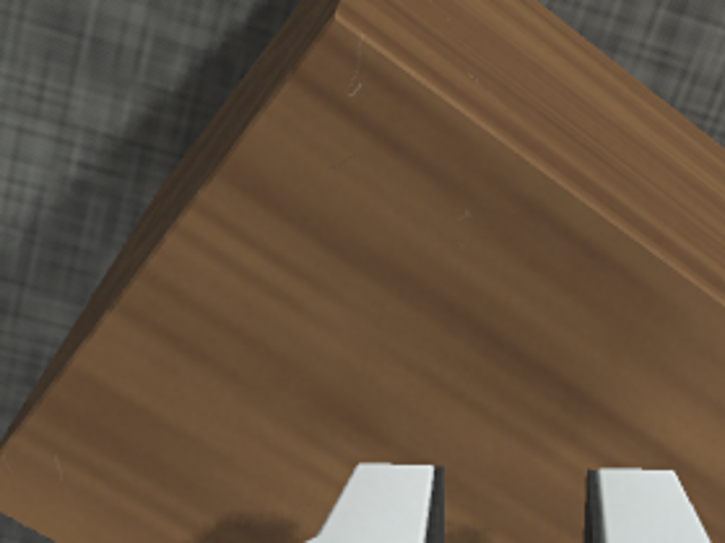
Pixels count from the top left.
Input: In terms of depth, which comes first from the camera: the block seen at (562,336) or the point at (643,164)?
Output: The block seen at (562,336).
Input: Tell me the distance from the viewpoint to the point at (6,466).
Output: 0.122m.
Input: How far away does the point at (268,190) sit from the point where this was shot?
Output: 0.106m.
Input: Which is closest to the camera between the point at (19,138) and the point at (479,339)?
Output: The point at (479,339).
Input: What depth would a depth sensor at the camera report for the point at (422,458)?
Output: 0.118m.
Input: How far into the scene is the point at (248,198), counting from the camera?
Output: 0.107m.
Input: how far between the block seen at (562,336) and the point at (248,198)
Output: 0.032m.
Input: What distance is there between the point at (479,339) and the point at (19,138)?
Output: 0.106m.
